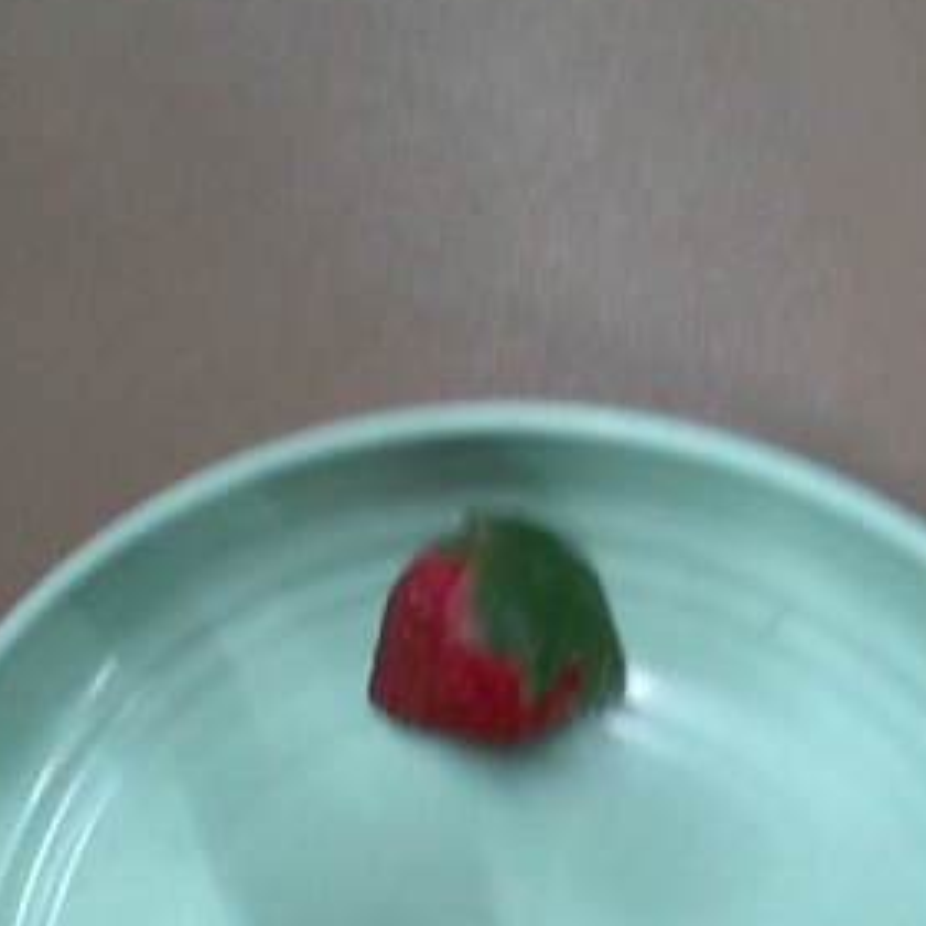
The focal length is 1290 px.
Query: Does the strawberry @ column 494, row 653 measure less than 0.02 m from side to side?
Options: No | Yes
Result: No
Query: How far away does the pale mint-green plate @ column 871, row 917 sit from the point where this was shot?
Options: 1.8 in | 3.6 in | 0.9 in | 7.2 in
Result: 7.2 in
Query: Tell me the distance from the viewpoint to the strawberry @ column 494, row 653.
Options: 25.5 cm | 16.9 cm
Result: 16.9 cm
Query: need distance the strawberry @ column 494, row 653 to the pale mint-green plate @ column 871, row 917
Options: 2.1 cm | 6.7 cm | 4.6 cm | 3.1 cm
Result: 6.7 cm
